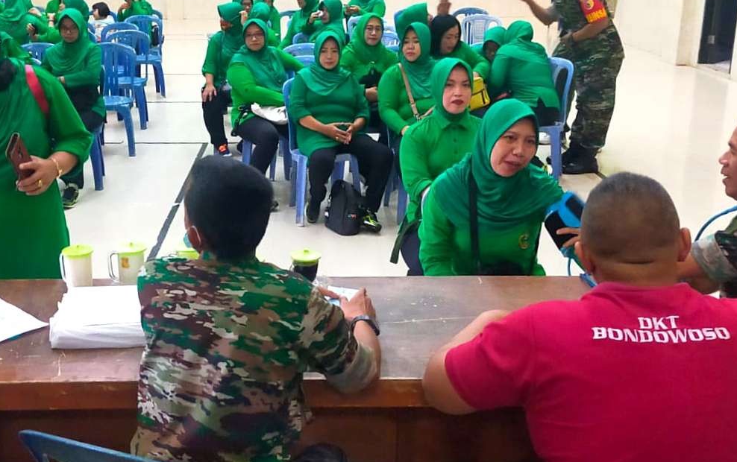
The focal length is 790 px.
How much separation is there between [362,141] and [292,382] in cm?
342

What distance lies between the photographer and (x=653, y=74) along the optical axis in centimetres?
976

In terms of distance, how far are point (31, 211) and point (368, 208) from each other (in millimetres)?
2553

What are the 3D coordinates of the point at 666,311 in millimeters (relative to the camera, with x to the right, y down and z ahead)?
(480, 129, 1293)

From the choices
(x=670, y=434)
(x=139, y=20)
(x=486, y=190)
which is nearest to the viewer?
(x=670, y=434)

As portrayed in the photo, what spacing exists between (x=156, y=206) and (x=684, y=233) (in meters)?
3.88

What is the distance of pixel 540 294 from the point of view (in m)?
1.98

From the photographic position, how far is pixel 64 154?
2349 mm

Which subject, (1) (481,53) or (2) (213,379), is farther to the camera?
(1) (481,53)

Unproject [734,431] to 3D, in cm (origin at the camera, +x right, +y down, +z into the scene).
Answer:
(57, 31, 127)

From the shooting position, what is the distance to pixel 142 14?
9851 mm

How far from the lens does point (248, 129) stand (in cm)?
511

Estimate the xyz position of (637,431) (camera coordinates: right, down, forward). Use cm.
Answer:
(42, 31, 125)

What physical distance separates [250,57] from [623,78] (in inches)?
223

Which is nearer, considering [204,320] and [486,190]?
[204,320]

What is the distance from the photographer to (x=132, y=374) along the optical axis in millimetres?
1547

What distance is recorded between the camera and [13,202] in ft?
7.68

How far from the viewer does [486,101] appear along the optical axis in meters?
4.92

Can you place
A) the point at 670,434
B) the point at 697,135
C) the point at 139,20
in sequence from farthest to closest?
the point at 139,20 → the point at 697,135 → the point at 670,434

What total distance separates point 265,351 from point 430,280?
819 mm

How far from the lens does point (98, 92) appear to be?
18.5ft

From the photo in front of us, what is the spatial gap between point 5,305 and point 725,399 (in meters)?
1.52

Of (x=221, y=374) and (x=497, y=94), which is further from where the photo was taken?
(x=497, y=94)
